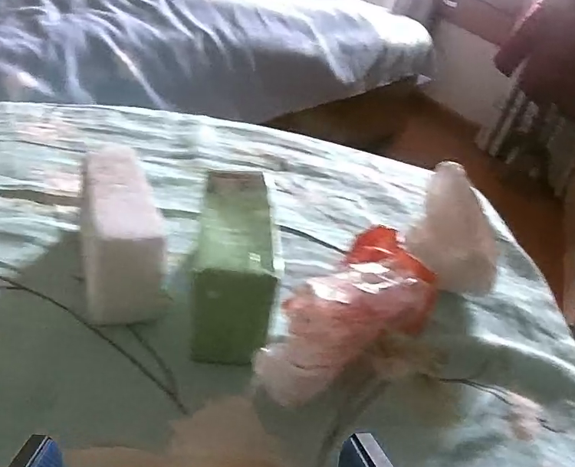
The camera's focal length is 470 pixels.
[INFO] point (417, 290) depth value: 9 inches
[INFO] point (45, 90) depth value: 17 inches
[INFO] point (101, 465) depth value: 6 inches
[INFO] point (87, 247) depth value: 7 inches
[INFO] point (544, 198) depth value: 85 inches
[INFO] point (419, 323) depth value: 9 inches
